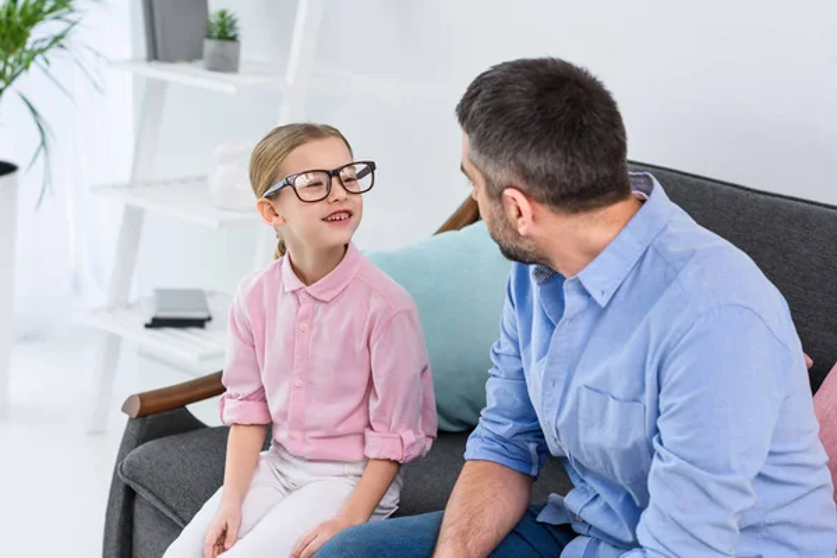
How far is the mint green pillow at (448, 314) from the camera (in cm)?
227.1
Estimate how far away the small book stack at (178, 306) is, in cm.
318.9
